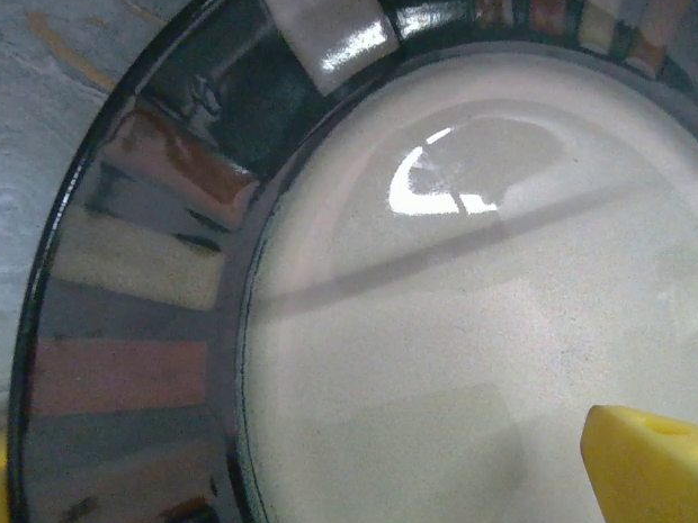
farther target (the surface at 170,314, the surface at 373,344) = the surface at 373,344
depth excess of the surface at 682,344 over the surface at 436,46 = 0.022 metres
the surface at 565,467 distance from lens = 0.117 metres
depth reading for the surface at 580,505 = 0.113 metres
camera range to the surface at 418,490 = 0.111 metres
